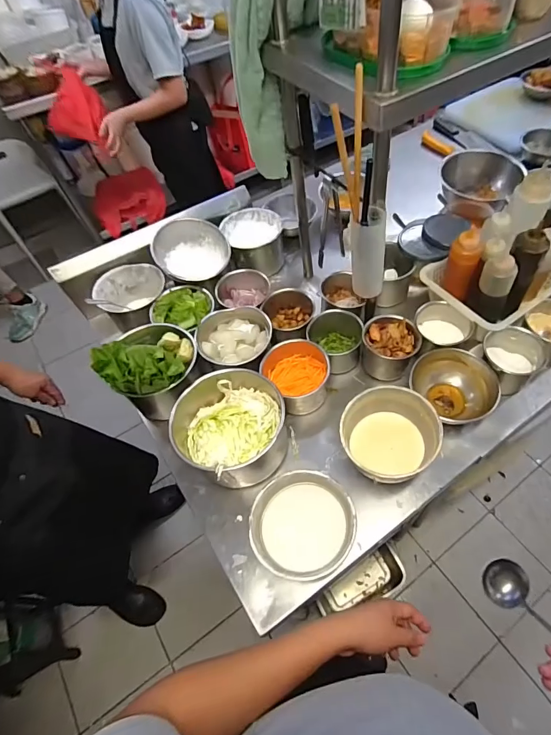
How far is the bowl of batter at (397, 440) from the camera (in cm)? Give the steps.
Opposite edges: (338, 432), (443, 432)
Actual size ≈ 19.5 cm
Size in pixels = 443 - 338 = 105 px
Focal length ≈ 380 px
Depth = focal length * actual size / size in pixels = 380 * 19.5 / 105 = 70.6 cm
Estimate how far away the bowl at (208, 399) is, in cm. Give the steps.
Opposite edges: (167, 427), (286, 427)
Actual size ≈ 22.6 cm
Size in pixels = 286 - 167 = 119 px
Depth = focal length * actual size / size in pixels = 380 * 22.6 / 119 = 72.2 cm
